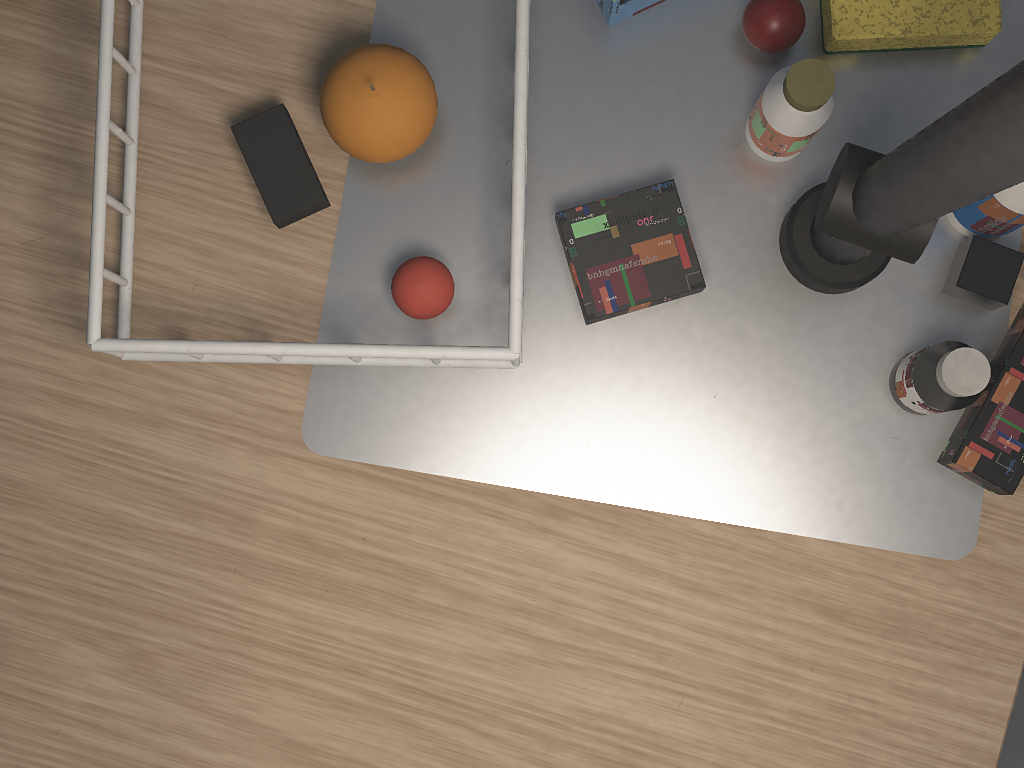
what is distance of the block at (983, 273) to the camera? Roughly 97.8 cm
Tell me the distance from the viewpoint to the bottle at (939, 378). Roughly 91.3 cm
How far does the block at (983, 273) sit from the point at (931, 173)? Roughly 32.7 cm
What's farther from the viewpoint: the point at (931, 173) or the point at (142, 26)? The point at (142, 26)
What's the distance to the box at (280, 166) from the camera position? Roughly 100.0 cm
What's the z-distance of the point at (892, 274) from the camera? Roughly 101.5 cm
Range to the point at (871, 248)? Roughly 87.3 cm
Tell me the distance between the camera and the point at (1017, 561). Roughly 100.2 cm
